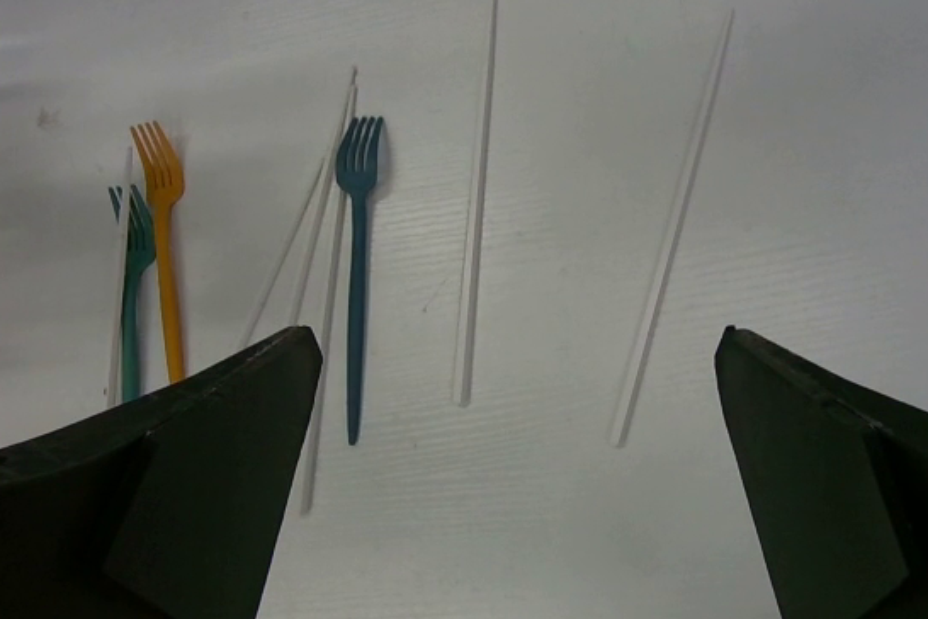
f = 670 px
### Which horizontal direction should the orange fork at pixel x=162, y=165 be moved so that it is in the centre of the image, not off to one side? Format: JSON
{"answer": "right"}

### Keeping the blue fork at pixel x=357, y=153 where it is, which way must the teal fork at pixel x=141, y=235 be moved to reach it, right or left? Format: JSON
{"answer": "right"}

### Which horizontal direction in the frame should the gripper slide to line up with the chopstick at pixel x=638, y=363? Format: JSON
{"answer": "right"}

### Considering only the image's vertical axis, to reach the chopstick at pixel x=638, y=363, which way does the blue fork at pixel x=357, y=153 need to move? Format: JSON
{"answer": "down"}

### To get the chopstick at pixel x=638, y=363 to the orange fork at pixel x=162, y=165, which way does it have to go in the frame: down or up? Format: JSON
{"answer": "up"}

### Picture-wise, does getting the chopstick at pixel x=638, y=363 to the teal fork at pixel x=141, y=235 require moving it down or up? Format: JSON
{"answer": "up"}

